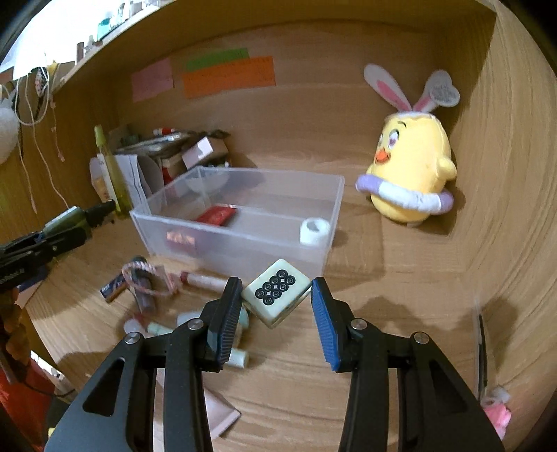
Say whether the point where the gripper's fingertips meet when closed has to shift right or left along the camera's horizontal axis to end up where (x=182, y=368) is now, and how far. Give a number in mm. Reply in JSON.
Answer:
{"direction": "left", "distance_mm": 30}

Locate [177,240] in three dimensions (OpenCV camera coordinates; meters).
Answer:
(-0.118, 0.012, 0.242)

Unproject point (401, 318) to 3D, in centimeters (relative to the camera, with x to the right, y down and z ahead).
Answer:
(12.8, 8.9, 17.7)

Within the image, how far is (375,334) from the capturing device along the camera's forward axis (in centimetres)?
6.8

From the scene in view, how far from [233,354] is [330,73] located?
43.8 centimetres

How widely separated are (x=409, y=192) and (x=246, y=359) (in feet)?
0.844

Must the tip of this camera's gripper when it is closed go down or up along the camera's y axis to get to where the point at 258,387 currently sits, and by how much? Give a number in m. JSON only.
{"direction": "down", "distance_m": 0.092}

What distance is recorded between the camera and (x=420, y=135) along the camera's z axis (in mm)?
218

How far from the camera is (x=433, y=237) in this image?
0.271 meters

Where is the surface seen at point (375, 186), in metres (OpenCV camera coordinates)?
(0.135, -0.060, 0.262)

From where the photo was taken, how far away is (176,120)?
42.3 cm

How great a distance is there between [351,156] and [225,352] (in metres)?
0.410

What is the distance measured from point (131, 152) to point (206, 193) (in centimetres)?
18.8

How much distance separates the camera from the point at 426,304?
0.183m

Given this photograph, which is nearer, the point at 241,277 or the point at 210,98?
the point at 241,277

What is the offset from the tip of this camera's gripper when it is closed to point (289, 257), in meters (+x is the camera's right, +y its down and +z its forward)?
(0.012, -0.013, 0.060)

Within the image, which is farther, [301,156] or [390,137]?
[301,156]

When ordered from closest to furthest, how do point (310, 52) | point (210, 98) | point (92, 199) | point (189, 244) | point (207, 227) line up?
point (207, 227) → point (189, 244) → point (310, 52) → point (210, 98) → point (92, 199)

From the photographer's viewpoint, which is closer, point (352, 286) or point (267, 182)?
point (352, 286)

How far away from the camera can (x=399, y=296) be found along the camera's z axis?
200 mm

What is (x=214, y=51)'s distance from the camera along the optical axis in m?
0.312

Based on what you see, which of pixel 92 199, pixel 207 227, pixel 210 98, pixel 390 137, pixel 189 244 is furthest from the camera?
pixel 92 199

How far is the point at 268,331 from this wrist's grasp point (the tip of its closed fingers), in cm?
8.3

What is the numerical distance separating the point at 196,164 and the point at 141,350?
1.297 ft

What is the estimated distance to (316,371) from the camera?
0.492 ft

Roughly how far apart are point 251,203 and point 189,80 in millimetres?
321

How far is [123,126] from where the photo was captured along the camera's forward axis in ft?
1.380
